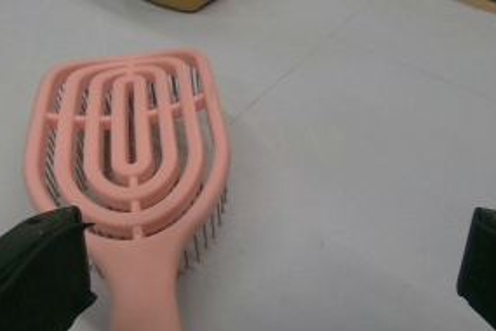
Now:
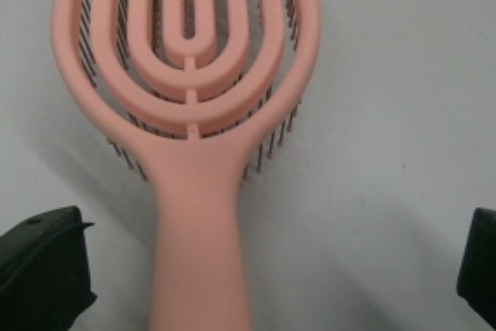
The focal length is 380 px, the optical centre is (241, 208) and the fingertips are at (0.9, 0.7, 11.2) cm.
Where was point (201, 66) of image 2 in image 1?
[142, 182]
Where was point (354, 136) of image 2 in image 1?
[277, 223]
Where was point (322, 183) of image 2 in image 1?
[254, 264]
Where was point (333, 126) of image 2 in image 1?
[259, 217]
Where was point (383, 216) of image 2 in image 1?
[309, 286]
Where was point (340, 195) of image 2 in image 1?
[270, 273]
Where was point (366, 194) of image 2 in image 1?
[292, 269]
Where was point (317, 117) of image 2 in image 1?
[246, 211]
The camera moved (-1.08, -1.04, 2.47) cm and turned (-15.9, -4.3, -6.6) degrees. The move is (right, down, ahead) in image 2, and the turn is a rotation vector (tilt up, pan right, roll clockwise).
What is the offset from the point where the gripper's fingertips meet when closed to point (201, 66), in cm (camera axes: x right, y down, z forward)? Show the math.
Same point in image 1: (142, 182)
Lens distortion: small
With the camera's turn undone = (142, 182) rotated by (15.9, 4.3, 6.6) degrees = (177, 62)
Disparity in x = 177 - 201 = -24 px
Pixels from centre = 177 - 241 = -64 px
Depth = (focal length · move right - pixels from centre · move ahead) / disparity = (380 · (-1.08) - (-64) · 2.47) / (-24) = (-410.4 - (-158.08)) / (-24) = -252.32 / (-24) = 10.5 cm
Right of the camera = (x - centre x) · depth / focal length = (201 - 241) · 10.5 / 380 = -1.1 cm
Down from the camera = (y - centre y) · depth / focal length = (66 - 208) · 10.5 / 380 = -3.9 cm
Offset = (right, down, depth) - fingertips = (-1.1, -3.9, 10.5) - (0.9, 0.7, 11.2) = (-2.0, -4.6, -0.7) cm
Between the fingers? no
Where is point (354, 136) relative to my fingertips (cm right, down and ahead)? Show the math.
Same point in image 1: (277, 223)
Lens distortion: small
With the camera's turn undone = (277, 223) rotated by (15.9, 4.3, 6.6) degrees = (312, 122)
Disparity in x = 312 - 354 = -42 px
Pixels from centre = 312 - 241 = 71 px
Depth = (focal length · move right - pixels from centre · move ahead) / disparity = (380 · (-1.08) - 71 · 2.47) / (-42) = (-410.4 - 175.37) / (-42) = -585.77 / (-42) = 13.9 cm
Right of the camera = (x - centre x) · depth / focal length = (354 - 241) · 13.9 / 380 = 4.1 cm
Down from the camera = (y - centre y) · depth / focal length = (136 - 208) · 13.9 / 380 = -2.6 cm
Offset = (right, down, depth) - fingertips = (4.1, -2.6, 13.9) - (0.9, 0.7, 11.2) = (3.2, -3.3, 2.7) cm
Between the fingers? no
